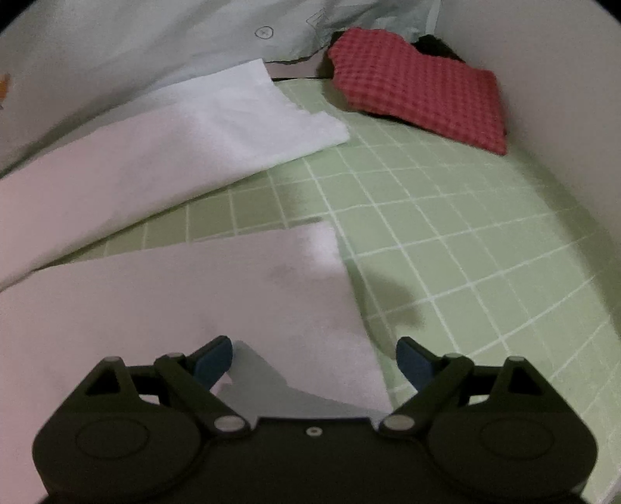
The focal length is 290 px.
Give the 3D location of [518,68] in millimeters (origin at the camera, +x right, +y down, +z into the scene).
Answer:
(305, -306, 278)

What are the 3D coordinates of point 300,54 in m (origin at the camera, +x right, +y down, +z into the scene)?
(-0.031, -0.379, 0.407)

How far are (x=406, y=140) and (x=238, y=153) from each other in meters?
0.196

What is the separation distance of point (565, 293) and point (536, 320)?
0.206 feet

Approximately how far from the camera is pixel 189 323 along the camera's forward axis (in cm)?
16.2

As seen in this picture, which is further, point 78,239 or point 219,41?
point 219,41

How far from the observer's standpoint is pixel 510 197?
0.269m

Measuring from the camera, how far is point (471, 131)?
32.6 cm

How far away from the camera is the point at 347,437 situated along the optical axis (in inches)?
2.04

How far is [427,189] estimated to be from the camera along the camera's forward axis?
25.8 cm

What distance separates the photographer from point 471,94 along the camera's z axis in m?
0.339

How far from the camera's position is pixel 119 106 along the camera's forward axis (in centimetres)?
33.4

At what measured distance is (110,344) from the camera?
14.5cm

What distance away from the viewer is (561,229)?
0.805ft

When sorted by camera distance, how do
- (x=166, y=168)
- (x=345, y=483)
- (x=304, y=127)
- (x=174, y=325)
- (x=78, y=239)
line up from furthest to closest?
(x=304, y=127)
(x=166, y=168)
(x=78, y=239)
(x=174, y=325)
(x=345, y=483)

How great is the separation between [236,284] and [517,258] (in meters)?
0.234

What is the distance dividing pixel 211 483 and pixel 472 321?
0.186 meters

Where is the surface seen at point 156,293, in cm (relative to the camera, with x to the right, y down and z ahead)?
(-10.7, 1.6, 17.1)

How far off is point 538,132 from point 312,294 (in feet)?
1.365

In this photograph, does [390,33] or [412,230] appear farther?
[390,33]

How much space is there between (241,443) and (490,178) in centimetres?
35.2

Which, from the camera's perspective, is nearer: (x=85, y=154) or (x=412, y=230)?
(x=412, y=230)

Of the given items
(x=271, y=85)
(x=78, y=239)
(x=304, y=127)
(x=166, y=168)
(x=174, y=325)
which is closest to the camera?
(x=174, y=325)
